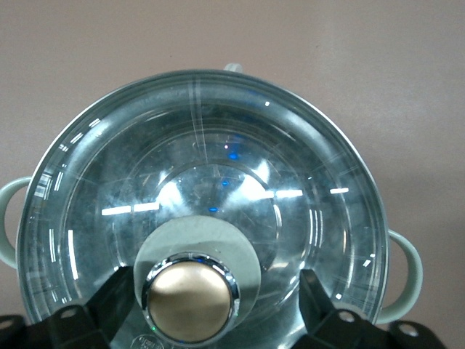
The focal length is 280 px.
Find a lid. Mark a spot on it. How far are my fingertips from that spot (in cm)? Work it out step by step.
Where the fingertips would meet: at (217, 284), depth ≈ 16.4 cm
Lid: at (221, 145), depth ≈ 19.0 cm
Ahead = object depth - fingertip depth = 19.0 - 16.4 = 2.6 cm
Right of the fingertips ≈ 0.2 cm
Down from the fingertips ≈ -8.4 cm
Distance = sqrt(ahead^2 + right^2 + down^2) = sqrt(2.6^2 + 0.2^2 + (-8.4)^2) = 8.8 cm
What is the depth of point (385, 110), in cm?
31.1
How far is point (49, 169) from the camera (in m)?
0.167
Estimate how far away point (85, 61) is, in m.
0.310
